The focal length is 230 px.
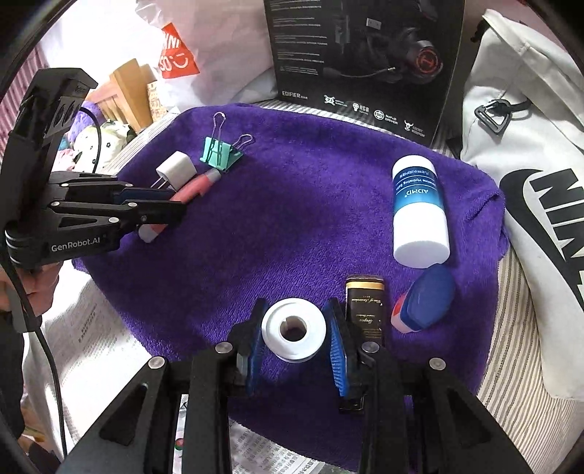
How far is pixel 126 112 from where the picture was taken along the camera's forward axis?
1.738 ft

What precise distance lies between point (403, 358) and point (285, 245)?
102 mm

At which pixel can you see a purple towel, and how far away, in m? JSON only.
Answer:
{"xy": [292, 226], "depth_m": 0.154}

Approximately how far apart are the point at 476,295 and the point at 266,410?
13.4cm

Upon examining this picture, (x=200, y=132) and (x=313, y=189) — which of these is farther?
(x=200, y=132)

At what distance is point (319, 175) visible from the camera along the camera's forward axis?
17.4 centimetres

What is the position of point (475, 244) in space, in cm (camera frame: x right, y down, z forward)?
(11.7, -0.3, 11.2)

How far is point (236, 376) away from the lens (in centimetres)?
6.8

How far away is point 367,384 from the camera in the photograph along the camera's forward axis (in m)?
0.06

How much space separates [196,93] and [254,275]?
26.6 cm

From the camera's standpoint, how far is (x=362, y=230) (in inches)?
5.77

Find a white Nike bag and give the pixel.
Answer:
(529, 164)

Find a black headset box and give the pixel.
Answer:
(365, 55)

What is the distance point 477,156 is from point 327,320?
0.640ft

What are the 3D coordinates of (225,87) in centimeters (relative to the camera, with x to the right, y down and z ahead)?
(-9.3, -21.1, 22.8)

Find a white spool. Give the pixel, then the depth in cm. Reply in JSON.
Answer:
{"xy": [294, 330], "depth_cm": 10.7}

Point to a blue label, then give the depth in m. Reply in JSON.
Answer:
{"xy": [418, 189], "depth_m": 0.120}

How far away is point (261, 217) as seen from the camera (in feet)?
0.53

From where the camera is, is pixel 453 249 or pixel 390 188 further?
pixel 390 188

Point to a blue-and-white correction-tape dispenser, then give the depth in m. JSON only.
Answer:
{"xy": [425, 303], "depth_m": 0.089}

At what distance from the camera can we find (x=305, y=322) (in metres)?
0.10

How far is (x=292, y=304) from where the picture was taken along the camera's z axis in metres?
0.10

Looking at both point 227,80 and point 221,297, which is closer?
point 221,297
